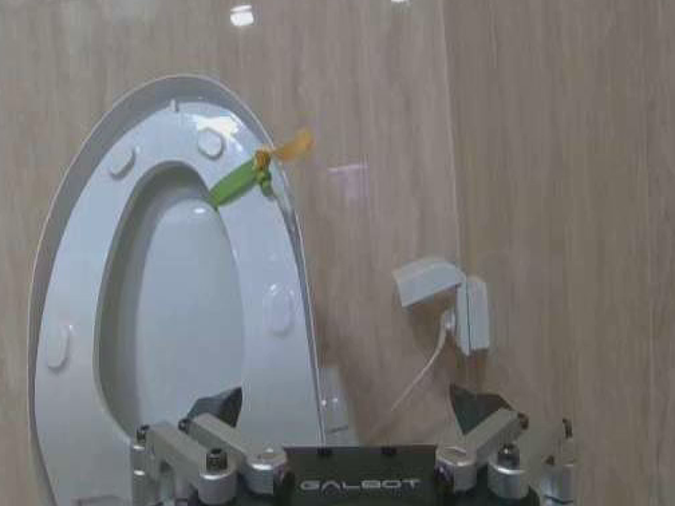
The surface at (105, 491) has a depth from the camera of 57.2 cm.
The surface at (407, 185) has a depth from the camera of 92.4 cm.
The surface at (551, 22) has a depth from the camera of 50.0 cm.
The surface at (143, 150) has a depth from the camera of 62.4 cm.
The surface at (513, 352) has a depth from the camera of 67.9 cm.
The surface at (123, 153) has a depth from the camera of 62.2 cm.
